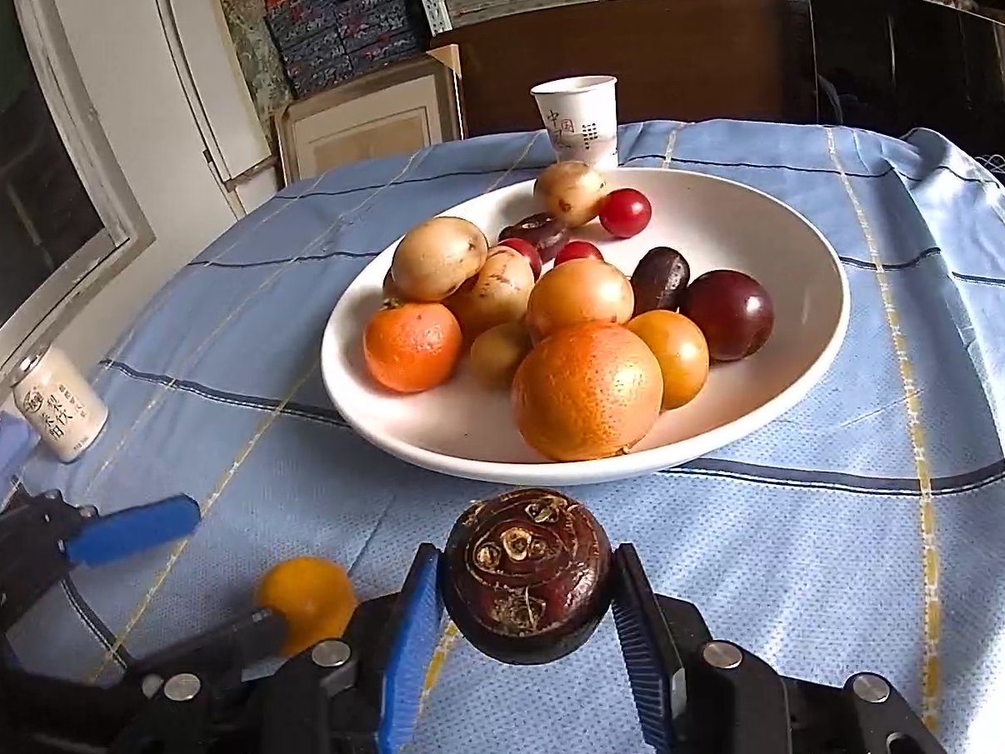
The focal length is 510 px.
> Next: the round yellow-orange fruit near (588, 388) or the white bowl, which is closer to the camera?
The round yellow-orange fruit is closer to the camera.
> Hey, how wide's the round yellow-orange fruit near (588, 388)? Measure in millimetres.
I'd say 46 millimetres.
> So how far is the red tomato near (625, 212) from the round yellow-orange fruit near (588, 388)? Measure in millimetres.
Around 187 millimetres.
